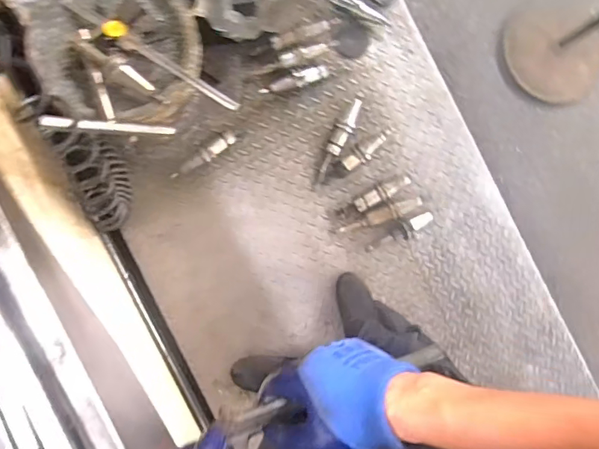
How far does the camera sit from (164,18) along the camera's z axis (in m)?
0.907

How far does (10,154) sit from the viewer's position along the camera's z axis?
0.839 m

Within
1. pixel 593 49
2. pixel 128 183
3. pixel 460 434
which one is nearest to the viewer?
pixel 460 434

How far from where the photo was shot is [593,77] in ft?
5.246

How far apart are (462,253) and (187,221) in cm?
74.1

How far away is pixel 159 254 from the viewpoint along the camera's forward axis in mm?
1211

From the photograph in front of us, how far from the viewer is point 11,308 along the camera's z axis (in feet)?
2.400

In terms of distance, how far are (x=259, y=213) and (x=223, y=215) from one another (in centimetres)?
9.3

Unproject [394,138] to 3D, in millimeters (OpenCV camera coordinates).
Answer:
(256, -235, 1270)

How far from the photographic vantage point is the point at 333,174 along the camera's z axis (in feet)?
4.087

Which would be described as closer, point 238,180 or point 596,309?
point 238,180

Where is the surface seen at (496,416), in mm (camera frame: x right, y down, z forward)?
(145, 141, 354)

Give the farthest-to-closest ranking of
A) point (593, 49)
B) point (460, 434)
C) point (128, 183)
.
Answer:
point (593, 49) → point (128, 183) → point (460, 434)

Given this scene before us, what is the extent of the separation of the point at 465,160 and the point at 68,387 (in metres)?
1.056

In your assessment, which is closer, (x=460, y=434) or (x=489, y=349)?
(x=460, y=434)

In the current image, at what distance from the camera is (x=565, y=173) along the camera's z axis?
5.213 feet

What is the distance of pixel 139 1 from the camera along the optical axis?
89.8 centimetres

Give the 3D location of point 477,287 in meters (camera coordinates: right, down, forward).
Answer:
(0.487, 0.173, 1.300)

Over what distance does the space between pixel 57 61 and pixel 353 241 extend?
0.798 meters

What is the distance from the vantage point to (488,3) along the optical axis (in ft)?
5.255

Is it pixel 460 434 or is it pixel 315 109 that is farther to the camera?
pixel 315 109

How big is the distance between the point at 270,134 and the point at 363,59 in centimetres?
32.9

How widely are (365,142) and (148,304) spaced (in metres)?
0.691
